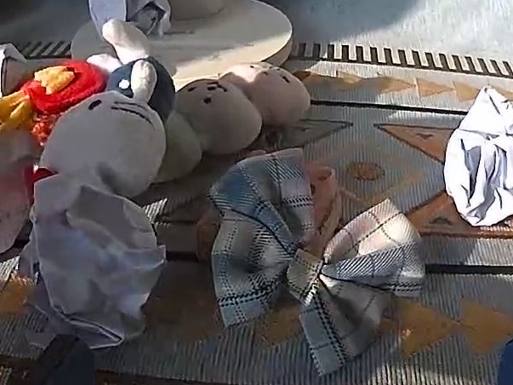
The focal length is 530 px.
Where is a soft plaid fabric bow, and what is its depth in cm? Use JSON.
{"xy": [260, 257], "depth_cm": 18.1}
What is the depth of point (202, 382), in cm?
17.2
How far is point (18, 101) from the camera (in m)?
0.202
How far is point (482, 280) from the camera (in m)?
0.214
